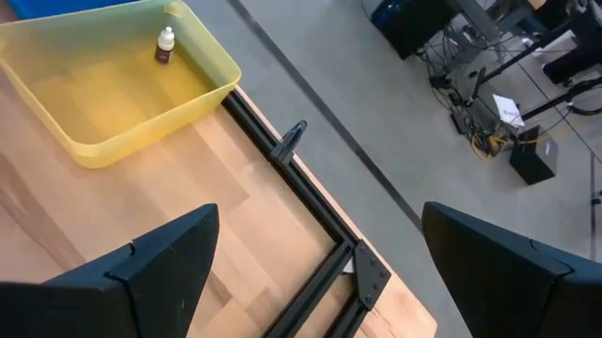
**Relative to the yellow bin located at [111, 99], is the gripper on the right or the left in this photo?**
Right.

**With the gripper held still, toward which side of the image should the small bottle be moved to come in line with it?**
Right.

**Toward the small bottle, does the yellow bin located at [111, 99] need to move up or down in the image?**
Up.

